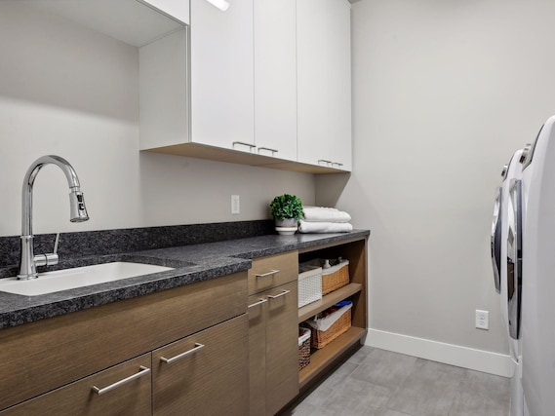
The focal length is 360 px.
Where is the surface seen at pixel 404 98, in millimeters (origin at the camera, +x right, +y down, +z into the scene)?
(914, -787, 2558)

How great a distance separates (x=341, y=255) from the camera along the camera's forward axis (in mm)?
2740

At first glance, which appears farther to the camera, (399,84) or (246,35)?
(399,84)

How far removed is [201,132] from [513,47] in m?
2.02

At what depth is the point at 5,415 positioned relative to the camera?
696mm

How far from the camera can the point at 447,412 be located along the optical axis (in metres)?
1.81

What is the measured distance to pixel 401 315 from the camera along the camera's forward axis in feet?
8.44

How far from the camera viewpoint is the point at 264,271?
5.18ft

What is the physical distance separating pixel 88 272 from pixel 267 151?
103 centimetres

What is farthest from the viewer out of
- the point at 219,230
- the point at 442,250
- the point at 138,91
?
the point at 442,250

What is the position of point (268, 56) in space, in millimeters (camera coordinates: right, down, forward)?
(-47, -812, 1901)

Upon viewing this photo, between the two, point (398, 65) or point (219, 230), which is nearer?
point (219, 230)

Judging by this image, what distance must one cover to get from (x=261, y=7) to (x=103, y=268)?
148cm

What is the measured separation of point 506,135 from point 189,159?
192 cm

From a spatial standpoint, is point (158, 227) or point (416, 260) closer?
point (158, 227)

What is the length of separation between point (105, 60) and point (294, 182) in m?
1.53

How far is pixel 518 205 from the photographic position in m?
1.10

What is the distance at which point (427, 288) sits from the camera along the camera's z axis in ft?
8.14

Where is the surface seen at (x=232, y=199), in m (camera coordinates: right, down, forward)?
(-0.27, -0.05, 2.17)

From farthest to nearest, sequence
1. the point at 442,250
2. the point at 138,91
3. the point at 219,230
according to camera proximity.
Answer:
the point at 442,250 > the point at 219,230 > the point at 138,91

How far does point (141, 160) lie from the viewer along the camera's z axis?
1.69m

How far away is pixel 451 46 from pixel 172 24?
1.87 metres

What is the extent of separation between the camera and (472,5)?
2.31 metres
